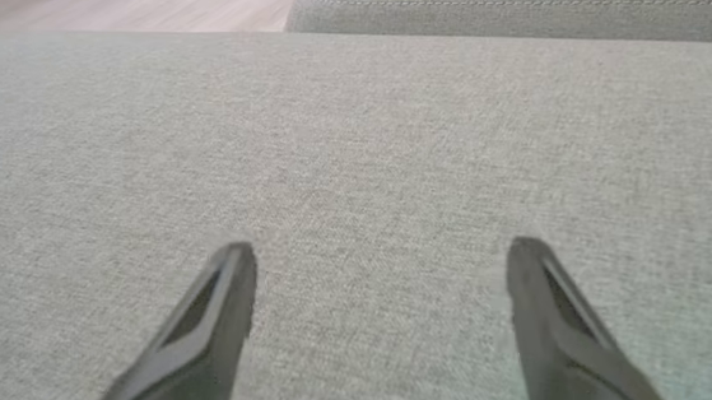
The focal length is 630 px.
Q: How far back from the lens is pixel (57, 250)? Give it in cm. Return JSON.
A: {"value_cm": 18.5}
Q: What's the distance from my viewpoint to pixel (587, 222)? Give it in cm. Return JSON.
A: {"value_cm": 15.5}
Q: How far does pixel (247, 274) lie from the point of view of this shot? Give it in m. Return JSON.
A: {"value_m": 0.103}
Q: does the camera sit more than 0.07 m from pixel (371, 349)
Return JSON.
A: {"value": true}
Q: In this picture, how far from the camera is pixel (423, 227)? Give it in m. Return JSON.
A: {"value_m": 0.164}
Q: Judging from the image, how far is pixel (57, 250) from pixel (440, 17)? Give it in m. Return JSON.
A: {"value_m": 0.353}
